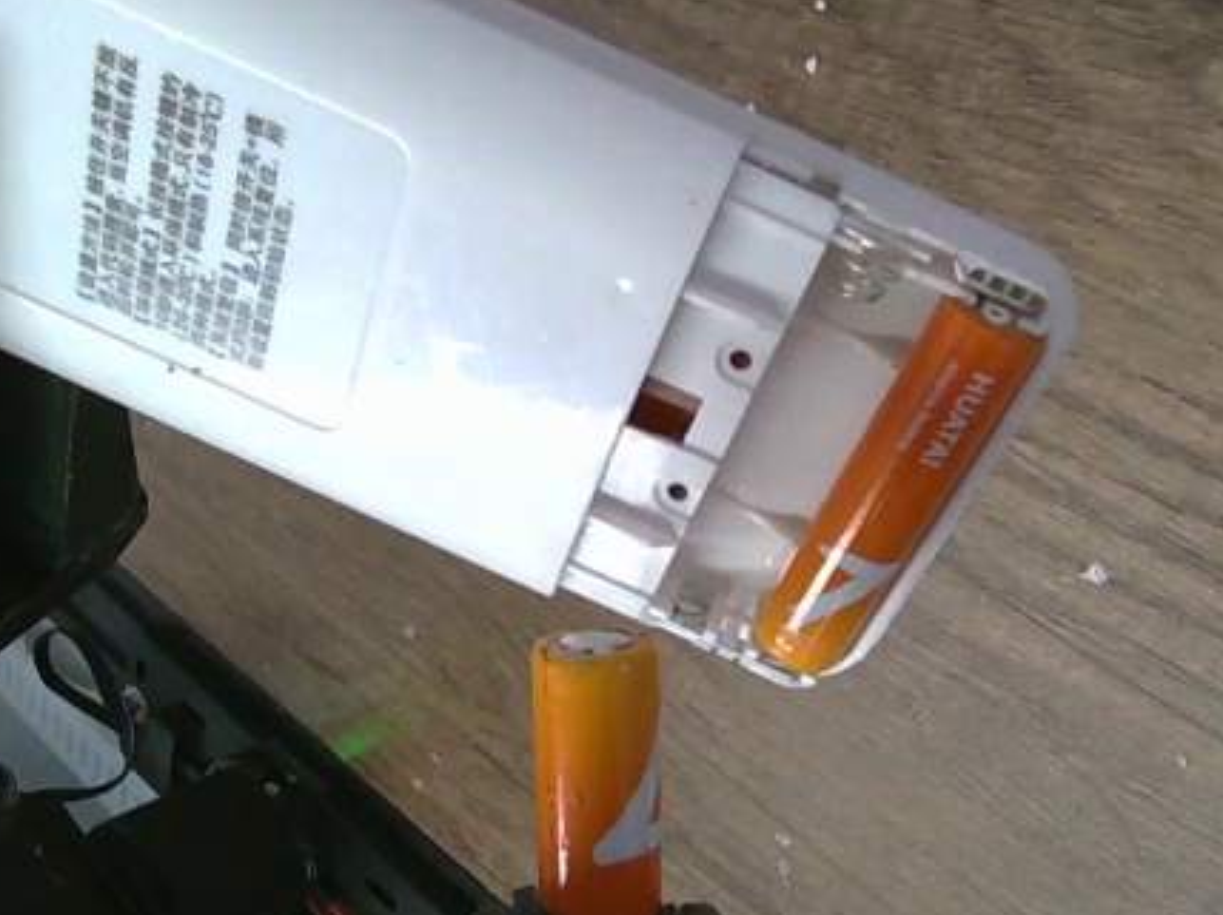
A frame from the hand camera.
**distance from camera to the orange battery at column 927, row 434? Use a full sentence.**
From the viewpoint of this photo, the orange battery at column 927, row 434 is 10 cm away.

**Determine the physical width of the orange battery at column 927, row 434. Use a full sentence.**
In reality, the orange battery at column 927, row 434 is 1 cm wide.

